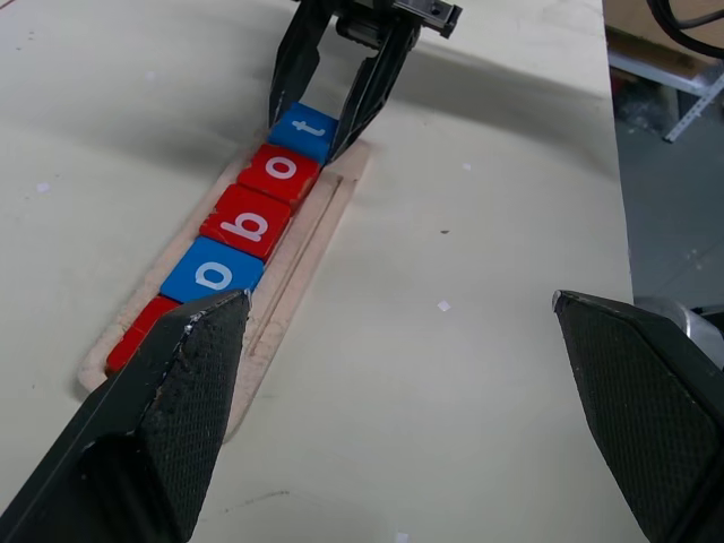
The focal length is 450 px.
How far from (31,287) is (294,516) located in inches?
5.04

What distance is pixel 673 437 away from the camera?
0.063 metres

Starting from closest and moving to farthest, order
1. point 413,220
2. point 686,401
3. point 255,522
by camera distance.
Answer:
1. point 686,401
2. point 255,522
3. point 413,220

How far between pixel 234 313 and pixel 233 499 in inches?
3.26

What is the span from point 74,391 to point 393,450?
0.112m

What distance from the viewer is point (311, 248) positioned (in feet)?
0.654

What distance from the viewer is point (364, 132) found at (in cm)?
24.6

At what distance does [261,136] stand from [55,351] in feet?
0.448

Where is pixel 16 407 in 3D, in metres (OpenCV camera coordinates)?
(-0.113, 0.044, 0.144)

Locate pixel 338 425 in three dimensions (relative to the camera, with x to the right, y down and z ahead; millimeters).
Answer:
(-8, 55, 162)

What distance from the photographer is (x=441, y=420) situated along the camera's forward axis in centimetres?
17.0

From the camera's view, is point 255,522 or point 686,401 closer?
point 686,401

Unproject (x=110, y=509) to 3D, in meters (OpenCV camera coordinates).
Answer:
(-0.033, 0.031, 0.057)

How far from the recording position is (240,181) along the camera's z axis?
0.663ft

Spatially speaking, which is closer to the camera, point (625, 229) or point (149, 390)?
point (149, 390)

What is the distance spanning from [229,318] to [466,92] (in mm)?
250

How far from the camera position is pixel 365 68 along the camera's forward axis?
0.212 m

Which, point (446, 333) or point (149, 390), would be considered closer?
point (149, 390)

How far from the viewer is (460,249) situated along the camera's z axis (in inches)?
8.52

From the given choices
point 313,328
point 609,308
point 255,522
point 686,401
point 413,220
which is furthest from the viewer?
point 413,220

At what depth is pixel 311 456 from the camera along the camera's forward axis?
0.154 m

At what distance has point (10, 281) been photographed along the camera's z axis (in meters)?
0.165

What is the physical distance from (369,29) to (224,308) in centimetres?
18.9
